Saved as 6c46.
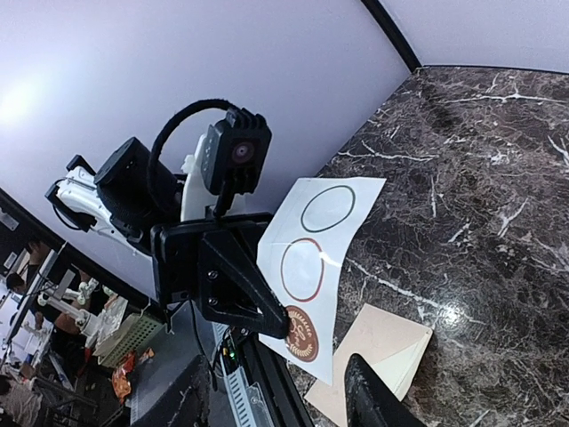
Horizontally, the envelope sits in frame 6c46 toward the right.
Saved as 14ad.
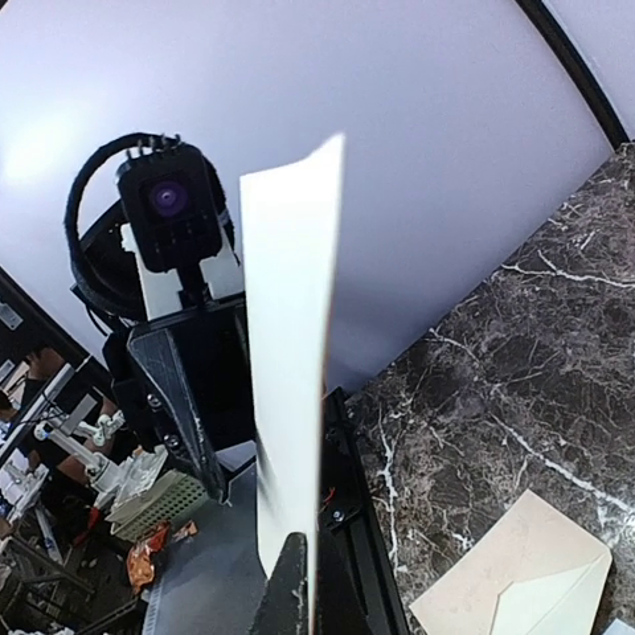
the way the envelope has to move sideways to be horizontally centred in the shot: left.
